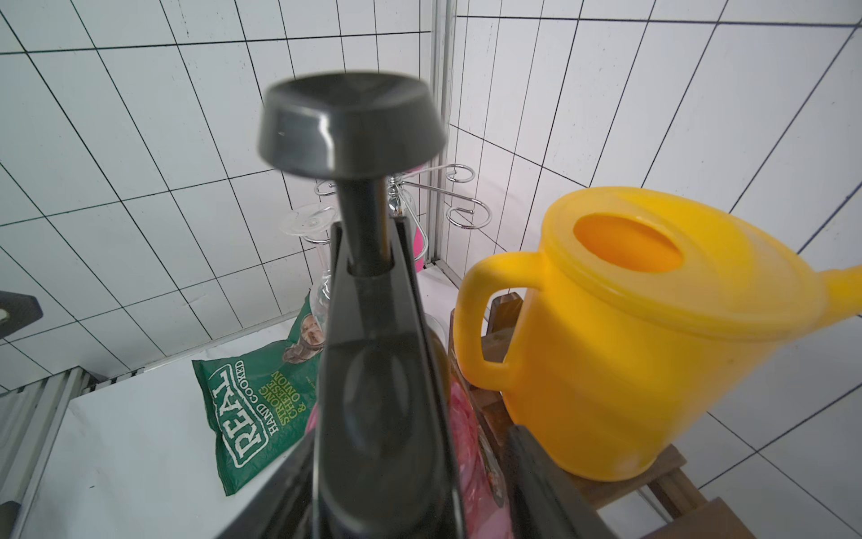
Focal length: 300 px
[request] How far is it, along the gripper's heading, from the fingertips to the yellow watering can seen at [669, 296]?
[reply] about 2.4 cm
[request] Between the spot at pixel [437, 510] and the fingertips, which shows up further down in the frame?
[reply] the spot at pixel [437, 510]
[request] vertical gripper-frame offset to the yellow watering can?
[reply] 3.5 cm up
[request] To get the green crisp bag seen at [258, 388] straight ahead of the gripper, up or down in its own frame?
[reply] down
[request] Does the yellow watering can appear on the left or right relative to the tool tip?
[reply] right
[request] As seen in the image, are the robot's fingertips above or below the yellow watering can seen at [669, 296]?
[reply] below
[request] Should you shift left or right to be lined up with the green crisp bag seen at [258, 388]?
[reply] left
